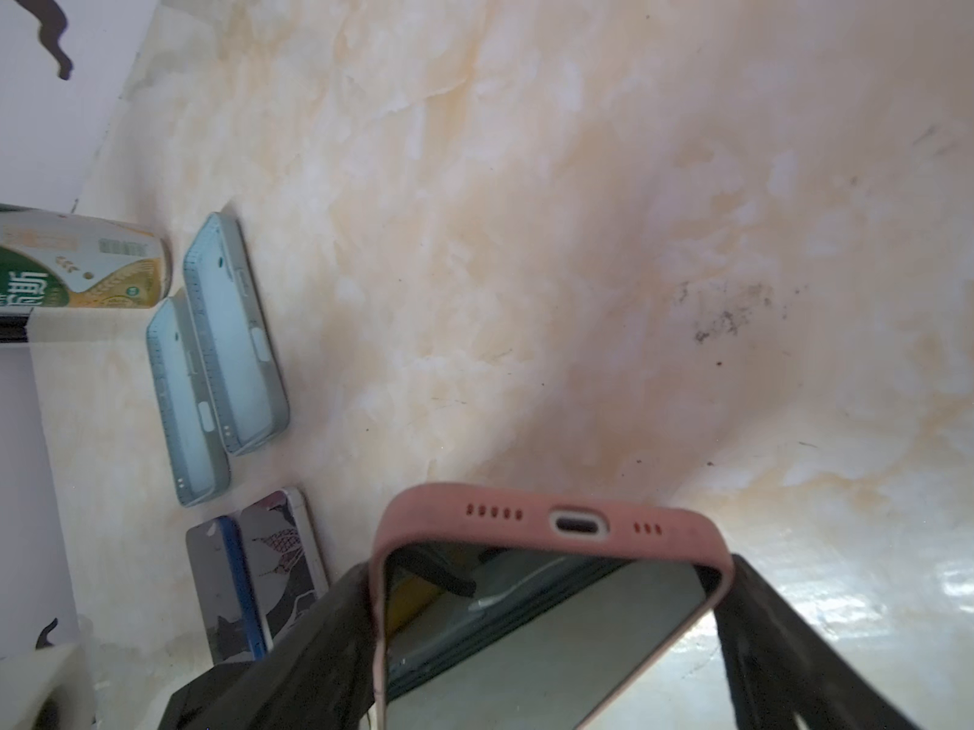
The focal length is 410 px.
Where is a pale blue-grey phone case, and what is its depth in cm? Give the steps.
Location: (244, 378)
Endpoints: (203, 226), (261, 445)
Size in the image = sqrt((261 - 203)**2 + (445 - 226)**2) = 227 px
True size ~ 15.6 cm
Distance = focal length * true size / size in the image = 410 * 15.6 / 227 = 28.2 cm
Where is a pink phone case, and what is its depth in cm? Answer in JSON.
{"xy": [455, 513], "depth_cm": 7.7}
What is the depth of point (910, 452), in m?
0.112
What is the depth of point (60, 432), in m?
0.535
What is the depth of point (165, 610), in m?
0.381
